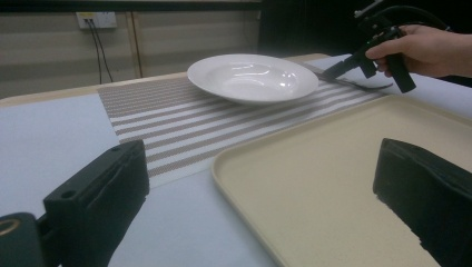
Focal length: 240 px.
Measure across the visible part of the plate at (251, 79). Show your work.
Physical size ≈ 20.6 cm
Edges: (189, 79), (317, 79)
Size in the image = 317 − 189 = 128 px
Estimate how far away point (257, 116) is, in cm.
34.8
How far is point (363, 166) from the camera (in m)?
0.263
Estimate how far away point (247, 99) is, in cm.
31.8
